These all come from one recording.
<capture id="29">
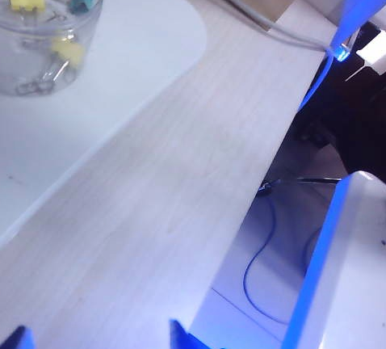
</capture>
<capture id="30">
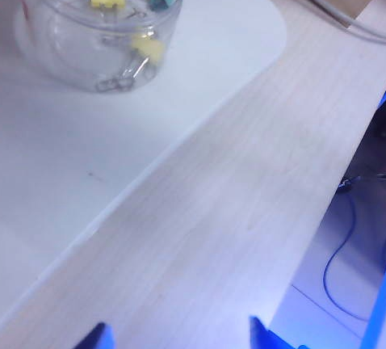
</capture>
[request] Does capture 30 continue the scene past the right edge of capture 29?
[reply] no
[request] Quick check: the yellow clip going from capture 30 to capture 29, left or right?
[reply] left
